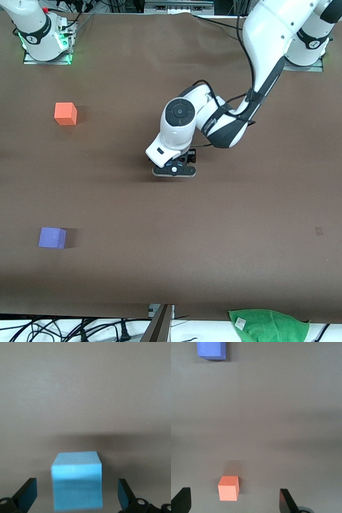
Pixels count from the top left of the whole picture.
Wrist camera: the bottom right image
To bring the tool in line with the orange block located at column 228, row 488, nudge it left.
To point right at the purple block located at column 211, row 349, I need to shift 74 millimetres left and 249 millimetres up.
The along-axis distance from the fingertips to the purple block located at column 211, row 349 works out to 240 millimetres.
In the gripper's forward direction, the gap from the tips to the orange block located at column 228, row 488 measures 333 millimetres.
